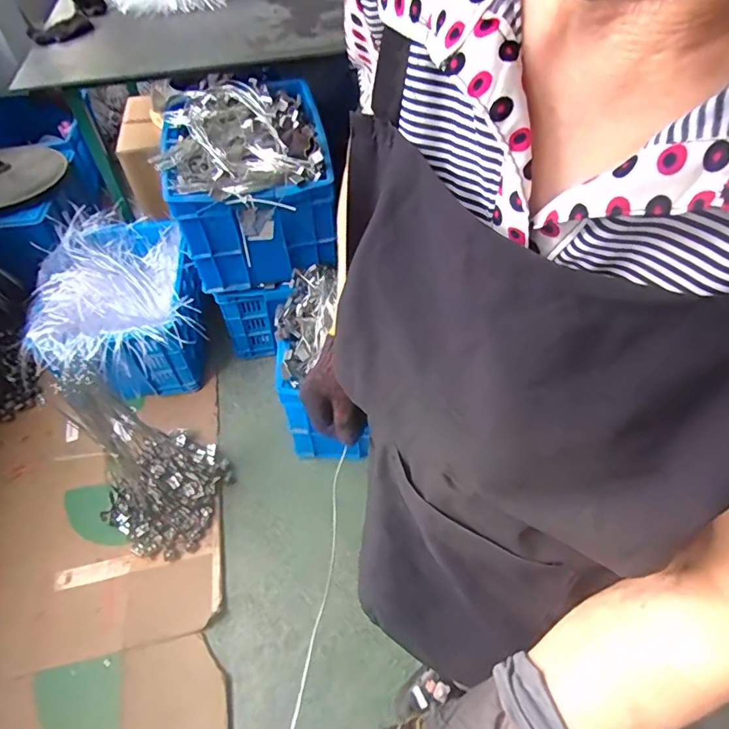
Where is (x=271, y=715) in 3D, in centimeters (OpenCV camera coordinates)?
(-20.0, 75.5, 108.2)

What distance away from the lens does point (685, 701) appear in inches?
11.65

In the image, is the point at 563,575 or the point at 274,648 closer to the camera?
the point at 563,575

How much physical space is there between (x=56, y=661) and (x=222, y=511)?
0.48 meters

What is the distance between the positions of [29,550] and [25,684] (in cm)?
31.6

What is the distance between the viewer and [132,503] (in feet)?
4.48

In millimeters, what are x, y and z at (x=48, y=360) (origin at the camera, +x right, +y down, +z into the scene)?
(-856, -12, 1363)

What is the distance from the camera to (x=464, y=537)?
412 mm

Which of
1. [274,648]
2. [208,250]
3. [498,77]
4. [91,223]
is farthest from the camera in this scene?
[91,223]

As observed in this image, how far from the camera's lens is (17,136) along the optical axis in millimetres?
2022

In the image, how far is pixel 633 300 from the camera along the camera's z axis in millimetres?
179

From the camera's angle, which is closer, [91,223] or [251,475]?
[251,475]

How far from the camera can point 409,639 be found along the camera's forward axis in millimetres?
732

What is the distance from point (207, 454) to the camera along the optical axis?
1465 mm

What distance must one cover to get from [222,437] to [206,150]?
80.7 cm

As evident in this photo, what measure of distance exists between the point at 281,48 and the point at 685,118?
1.52 m

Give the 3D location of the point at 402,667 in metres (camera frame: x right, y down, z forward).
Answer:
(0.085, 0.689, 1.144)

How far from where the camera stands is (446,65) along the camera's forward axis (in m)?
0.19

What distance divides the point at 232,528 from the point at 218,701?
384 mm

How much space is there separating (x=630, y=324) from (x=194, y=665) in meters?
1.30

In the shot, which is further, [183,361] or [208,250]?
[183,361]

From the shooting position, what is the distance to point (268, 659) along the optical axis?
3.779ft

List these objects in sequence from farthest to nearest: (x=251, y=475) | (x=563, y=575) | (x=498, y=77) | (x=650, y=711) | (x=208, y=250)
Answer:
(x=251, y=475)
(x=208, y=250)
(x=563, y=575)
(x=650, y=711)
(x=498, y=77)
